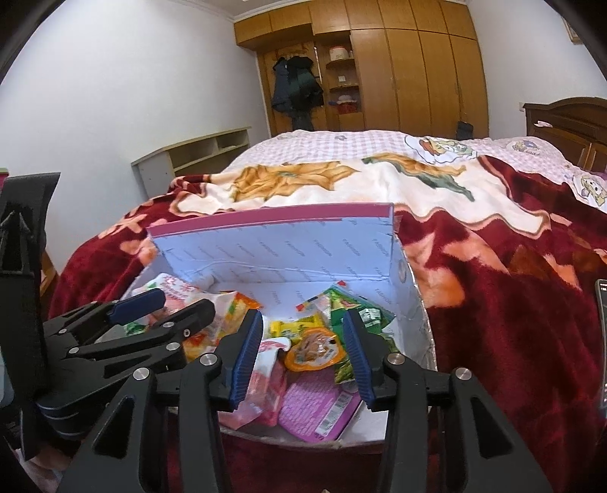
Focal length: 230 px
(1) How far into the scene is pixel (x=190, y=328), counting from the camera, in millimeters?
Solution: 126 mm
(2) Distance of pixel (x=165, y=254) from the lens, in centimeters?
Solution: 26.2 cm
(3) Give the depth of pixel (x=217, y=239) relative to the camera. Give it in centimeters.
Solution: 23.1 cm
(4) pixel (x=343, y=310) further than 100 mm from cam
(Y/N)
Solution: Y
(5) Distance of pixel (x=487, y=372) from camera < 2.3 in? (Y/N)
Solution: N
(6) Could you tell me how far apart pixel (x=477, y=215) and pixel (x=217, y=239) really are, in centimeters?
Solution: 41.4 cm
